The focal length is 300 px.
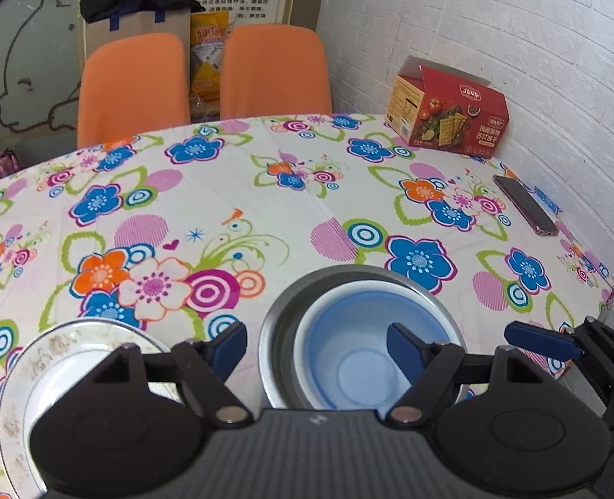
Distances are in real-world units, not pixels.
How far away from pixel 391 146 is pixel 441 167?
97 mm

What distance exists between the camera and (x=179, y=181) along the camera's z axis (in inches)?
13.78

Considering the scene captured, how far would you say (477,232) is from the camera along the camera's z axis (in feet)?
1.163

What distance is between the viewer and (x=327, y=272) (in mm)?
220

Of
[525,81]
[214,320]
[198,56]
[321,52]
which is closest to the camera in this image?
[214,320]

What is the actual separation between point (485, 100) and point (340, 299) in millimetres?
530

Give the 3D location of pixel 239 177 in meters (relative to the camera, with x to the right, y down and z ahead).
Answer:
(-0.087, -0.092, 0.367)

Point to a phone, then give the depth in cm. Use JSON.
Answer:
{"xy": [527, 205], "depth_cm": 41.9}

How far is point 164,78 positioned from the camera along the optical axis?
680 mm

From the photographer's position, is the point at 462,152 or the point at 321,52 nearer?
the point at 462,152

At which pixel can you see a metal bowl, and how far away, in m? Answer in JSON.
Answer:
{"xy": [280, 309], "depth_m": 0.193}

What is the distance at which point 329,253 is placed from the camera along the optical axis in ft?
0.969

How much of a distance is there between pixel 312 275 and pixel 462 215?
10.88 inches

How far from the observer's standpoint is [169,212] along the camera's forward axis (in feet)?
1.011

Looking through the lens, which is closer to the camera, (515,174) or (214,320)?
(214,320)

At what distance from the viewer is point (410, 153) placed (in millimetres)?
487

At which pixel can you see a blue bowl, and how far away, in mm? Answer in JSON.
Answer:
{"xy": [351, 337], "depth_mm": 222}

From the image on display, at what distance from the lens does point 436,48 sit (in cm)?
61.0

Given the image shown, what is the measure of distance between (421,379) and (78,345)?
0.222 m

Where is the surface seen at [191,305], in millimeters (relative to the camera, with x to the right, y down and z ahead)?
(-97, 47, 234)

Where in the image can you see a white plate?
(44, 361)

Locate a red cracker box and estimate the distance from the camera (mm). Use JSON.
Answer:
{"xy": [451, 118], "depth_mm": 467}
